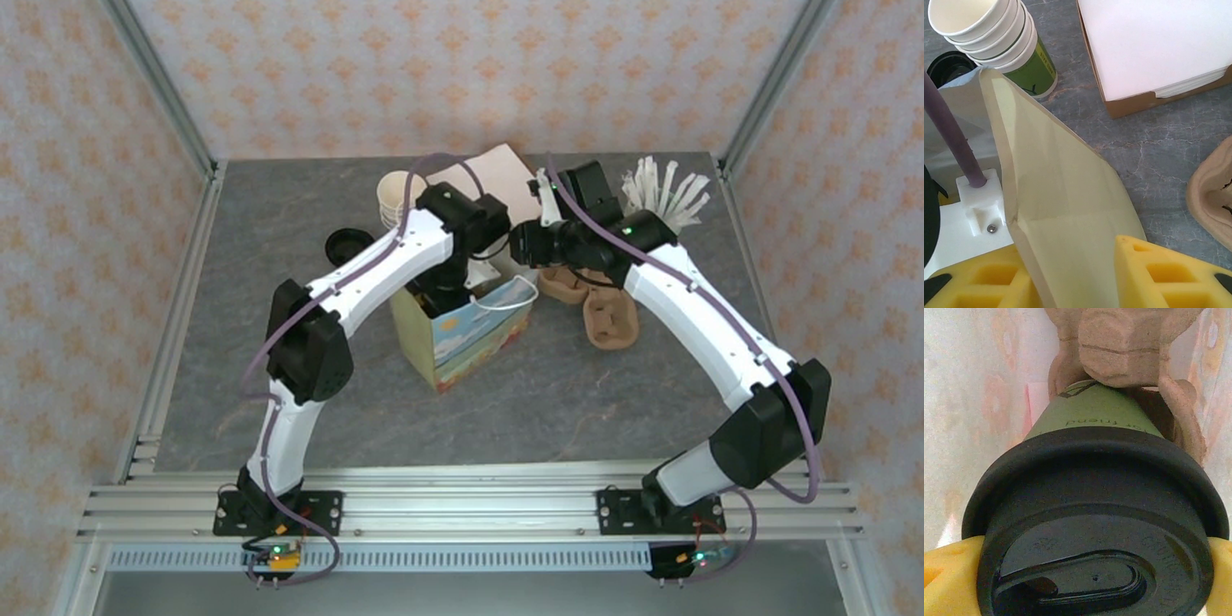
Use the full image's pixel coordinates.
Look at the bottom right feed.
Relative to the end effector, the pulp carrier at pixel (1125, 340) falls on the right.
Ignoring sideways offset, the pulp carrier at pixel (1125, 340) is ahead of the fingertips along the gripper's pointing direction by 5.1 cm.
To be aimed dead at the pulp carrier at pixel (1125, 340), I should move in my camera view up.
